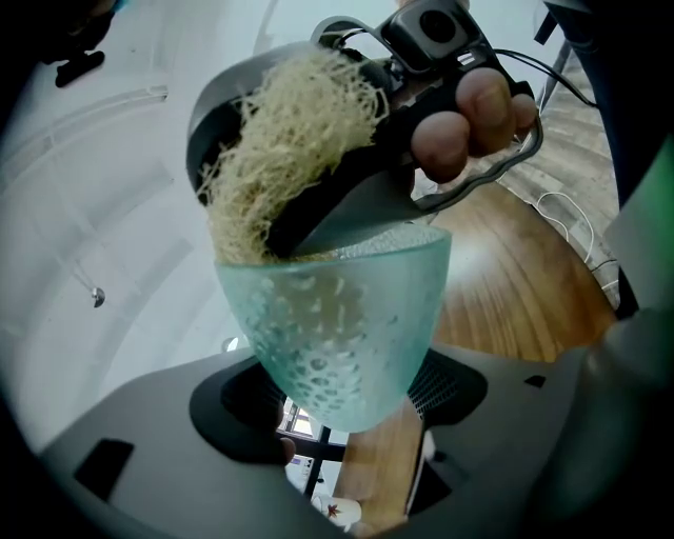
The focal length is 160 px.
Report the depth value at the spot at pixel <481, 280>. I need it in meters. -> roughly 0.223 m
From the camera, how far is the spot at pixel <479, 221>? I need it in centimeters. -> roughly 26.4 cm
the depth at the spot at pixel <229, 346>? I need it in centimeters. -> roughly 271.5 cm
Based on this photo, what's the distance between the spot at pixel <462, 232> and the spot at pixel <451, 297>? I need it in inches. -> roughly 6.1 in
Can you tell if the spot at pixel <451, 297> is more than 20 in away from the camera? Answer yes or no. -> no
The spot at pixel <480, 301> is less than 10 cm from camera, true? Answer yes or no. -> no
